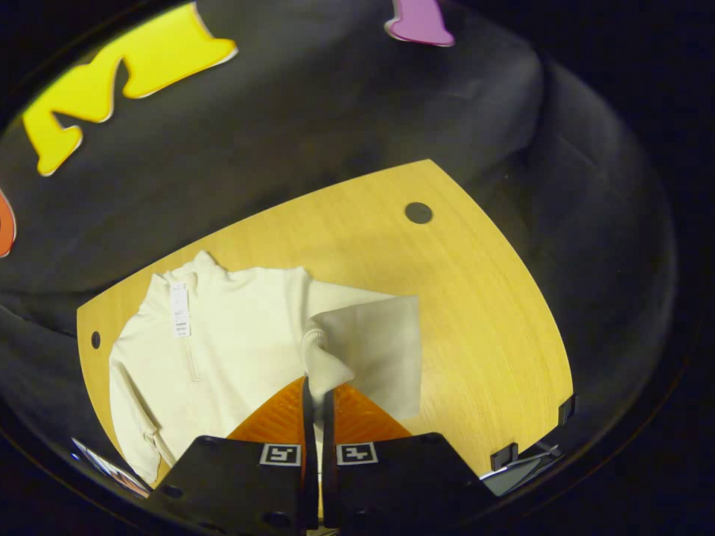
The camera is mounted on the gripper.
[INFO] camera range to the cream long-sleeved garment at [228, 342]: 325 mm
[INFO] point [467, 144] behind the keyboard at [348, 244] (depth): not in frame
[INFO] farther of point [287, 239] and point [269, 115]: point [287, 239]
[INFO] distance from the wooden table at [480, 298] to point [272, 192]: 462 mm
[INFO] point [490, 170] distance to camera: 632 mm
[INFO] ribbed sleeve cuff (x, y): [323, 365]
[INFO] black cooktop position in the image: no black cooktop in this image
